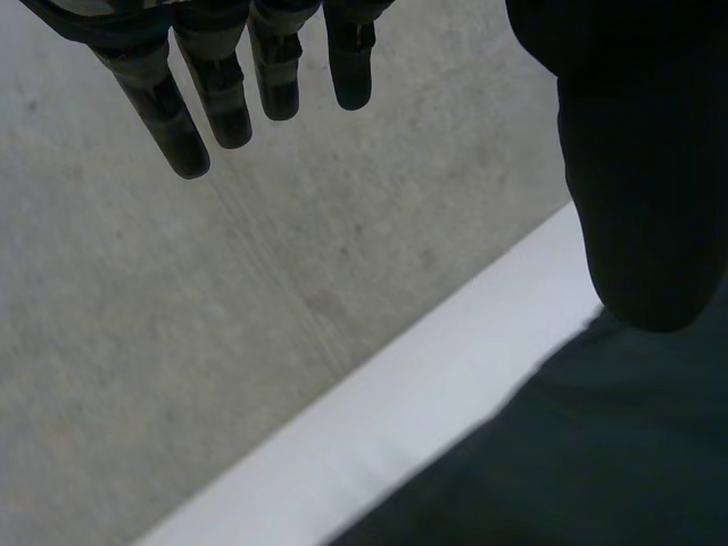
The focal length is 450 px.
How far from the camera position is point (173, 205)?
1.835ft

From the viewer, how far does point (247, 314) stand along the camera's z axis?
587 millimetres

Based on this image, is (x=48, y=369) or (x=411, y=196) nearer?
(x=48, y=369)

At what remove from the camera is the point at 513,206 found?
76.6cm

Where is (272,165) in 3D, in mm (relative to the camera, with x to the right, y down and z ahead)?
(-127, -152, 610)

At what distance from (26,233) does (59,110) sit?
149mm

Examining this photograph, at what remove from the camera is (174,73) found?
56.8 centimetres

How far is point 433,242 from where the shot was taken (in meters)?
0.70

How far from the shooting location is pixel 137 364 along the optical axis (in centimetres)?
53.5

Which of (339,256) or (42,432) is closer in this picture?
(42,432)

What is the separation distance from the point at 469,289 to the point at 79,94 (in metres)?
0.58

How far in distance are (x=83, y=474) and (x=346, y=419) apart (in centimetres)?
30.8

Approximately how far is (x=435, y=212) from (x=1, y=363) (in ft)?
1.93

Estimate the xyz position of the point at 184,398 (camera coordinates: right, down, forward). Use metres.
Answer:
(-0.224, 0.152, 0.553)

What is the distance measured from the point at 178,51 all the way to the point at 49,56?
5.59 inches

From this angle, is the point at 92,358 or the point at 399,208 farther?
the point at 399,208

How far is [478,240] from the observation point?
73.4 cm

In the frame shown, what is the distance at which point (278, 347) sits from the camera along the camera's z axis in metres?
0.60

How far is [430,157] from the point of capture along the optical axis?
70.7 centimetres

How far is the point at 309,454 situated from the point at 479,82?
2.097 feet

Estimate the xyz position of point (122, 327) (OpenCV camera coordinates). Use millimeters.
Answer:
(-290, 60, 531)
